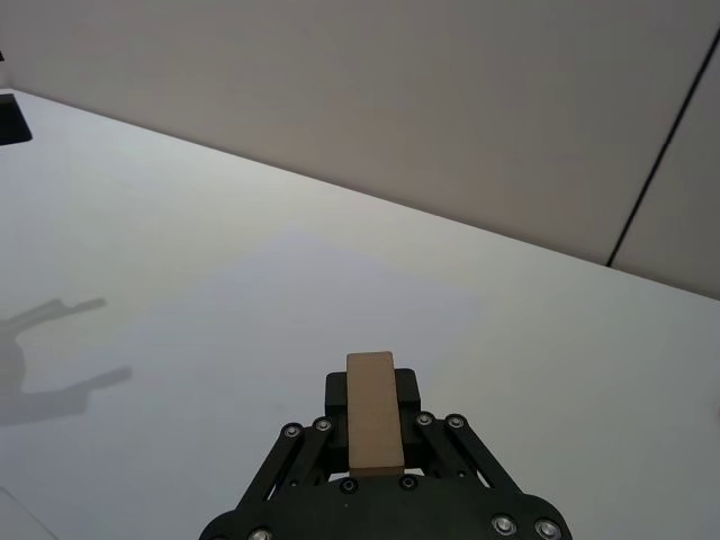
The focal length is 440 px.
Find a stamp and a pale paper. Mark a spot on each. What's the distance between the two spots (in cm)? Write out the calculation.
Stamp: pixel (371, 411), depth ≈ 15.1 cm
Pale paper: pixel (305, 305), depth ≈ 35.9 cm
Gap across the image ≈ 5.1 cm
Depth gap = 35.9 - 15.1 = 20.8 cm
Straight-line distance = sqrt(gap across the image^2 + depth gap^2) = sqrt(5.1^2 + 20.8^2) = 21.4 cm
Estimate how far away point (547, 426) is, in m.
0.284
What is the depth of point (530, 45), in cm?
37.8
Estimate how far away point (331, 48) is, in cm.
46.1
